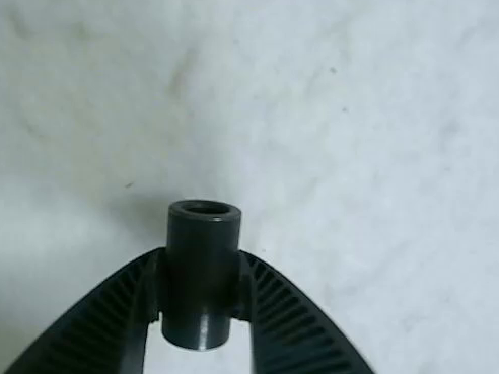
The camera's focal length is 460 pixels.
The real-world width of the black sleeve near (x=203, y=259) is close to 2.2 centimetres.
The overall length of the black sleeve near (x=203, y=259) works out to 4.1 centimetres.
